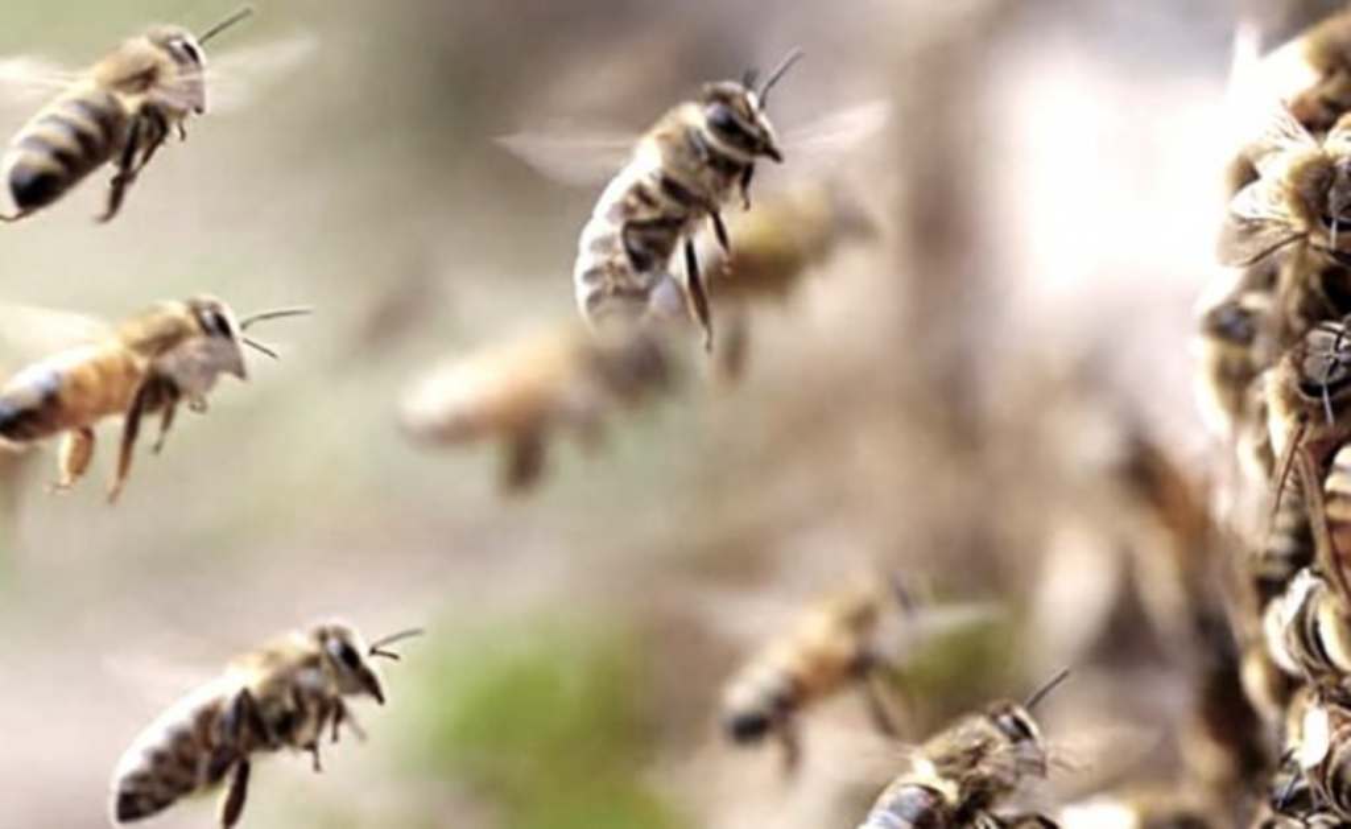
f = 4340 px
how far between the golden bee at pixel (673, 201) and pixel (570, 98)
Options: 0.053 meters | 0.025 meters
0.053 meters
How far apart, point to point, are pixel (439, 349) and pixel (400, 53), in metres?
0.018 meters
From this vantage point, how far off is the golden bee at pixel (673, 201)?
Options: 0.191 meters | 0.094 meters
0.191 meters
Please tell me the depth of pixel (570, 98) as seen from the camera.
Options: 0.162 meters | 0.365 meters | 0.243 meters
0.243 meters
